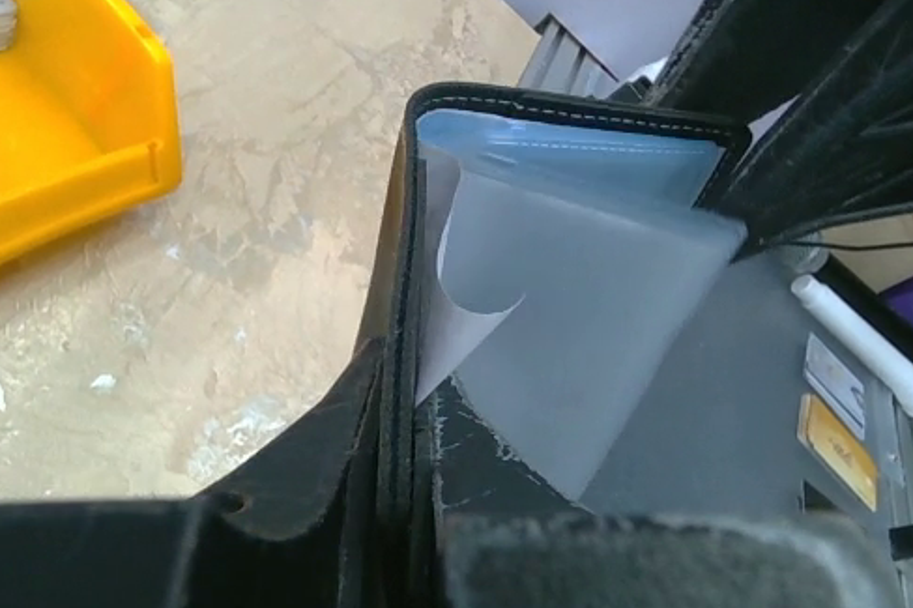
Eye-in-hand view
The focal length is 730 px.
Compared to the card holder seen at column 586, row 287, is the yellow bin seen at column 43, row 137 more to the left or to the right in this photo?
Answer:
left
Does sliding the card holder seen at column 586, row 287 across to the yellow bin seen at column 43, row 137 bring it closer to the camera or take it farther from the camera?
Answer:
farther
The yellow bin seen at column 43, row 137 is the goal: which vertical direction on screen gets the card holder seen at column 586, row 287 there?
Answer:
up
